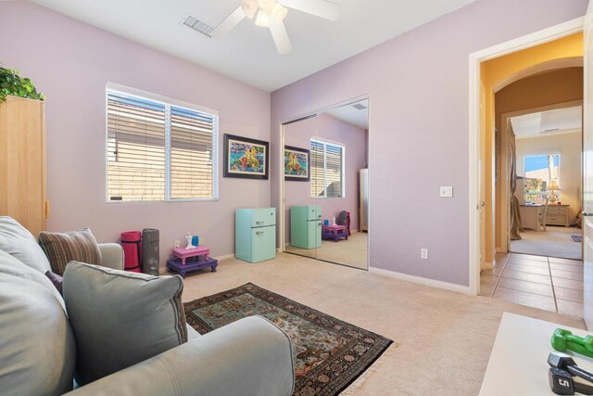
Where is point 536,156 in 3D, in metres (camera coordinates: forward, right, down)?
(8.23, 7.69, -1.34)

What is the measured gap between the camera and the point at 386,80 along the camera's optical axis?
125 inches

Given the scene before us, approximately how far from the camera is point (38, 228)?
1909 millimetres

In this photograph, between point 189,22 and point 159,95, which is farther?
point 159,95

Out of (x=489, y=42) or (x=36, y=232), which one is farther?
(x=489, y=42)

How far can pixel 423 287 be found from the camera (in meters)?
2.76

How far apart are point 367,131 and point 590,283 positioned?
274 cm

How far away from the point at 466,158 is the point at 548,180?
8219 millimetres

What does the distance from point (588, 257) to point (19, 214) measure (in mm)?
4036

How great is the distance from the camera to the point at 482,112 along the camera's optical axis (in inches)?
127

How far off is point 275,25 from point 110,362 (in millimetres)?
2387

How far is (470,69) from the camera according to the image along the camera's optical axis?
2.56 meters

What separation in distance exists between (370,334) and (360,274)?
144 cm

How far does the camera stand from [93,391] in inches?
20.4

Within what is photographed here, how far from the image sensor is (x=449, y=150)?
270 centimetres

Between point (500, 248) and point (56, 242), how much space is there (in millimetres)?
5751

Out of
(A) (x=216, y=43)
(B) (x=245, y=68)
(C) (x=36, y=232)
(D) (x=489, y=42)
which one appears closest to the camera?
(C) (x=36, y=232)

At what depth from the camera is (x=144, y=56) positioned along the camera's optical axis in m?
3.21

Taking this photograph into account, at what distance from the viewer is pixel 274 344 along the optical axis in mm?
777

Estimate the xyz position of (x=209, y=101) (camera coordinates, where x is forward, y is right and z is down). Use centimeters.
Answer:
(384, -130, -144)

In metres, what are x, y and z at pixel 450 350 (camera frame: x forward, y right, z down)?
(1.66, 1.00, 0.99)

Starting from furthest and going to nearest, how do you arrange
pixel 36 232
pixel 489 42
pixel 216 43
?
1. pixel 216 43
2. pixel 489 42
3. pixel 36 232
